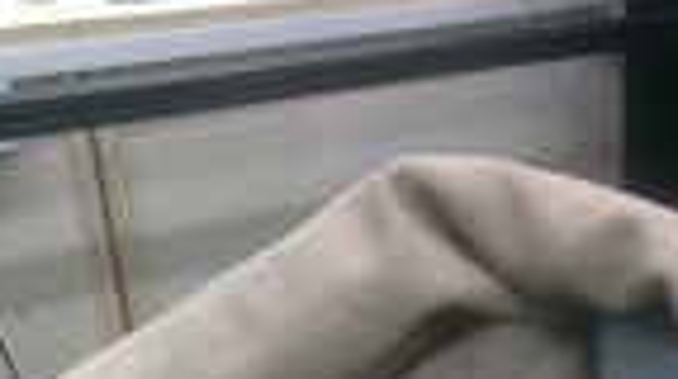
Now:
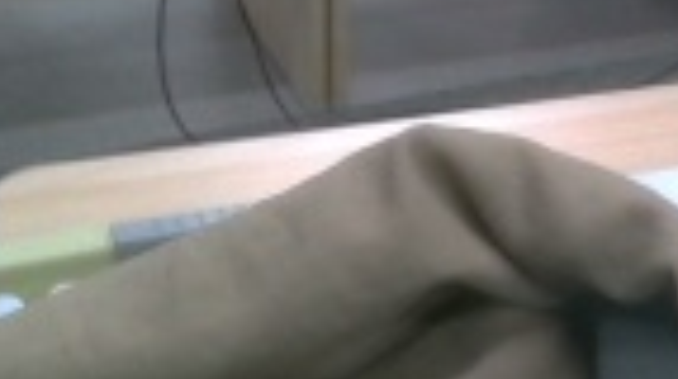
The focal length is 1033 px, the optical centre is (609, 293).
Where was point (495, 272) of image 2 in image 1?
moved
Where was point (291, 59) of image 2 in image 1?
out of view
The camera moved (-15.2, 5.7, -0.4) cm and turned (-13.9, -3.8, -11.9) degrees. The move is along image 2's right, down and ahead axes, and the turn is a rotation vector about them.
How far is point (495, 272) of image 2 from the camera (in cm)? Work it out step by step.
Match in image 1: it moved, so can't triangulate
Depth by eye ~ 10.6 cm
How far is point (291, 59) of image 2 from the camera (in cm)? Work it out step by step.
Match in image 1: out of view, so can't triangulate
Depth by eye ~ 162.3 cm
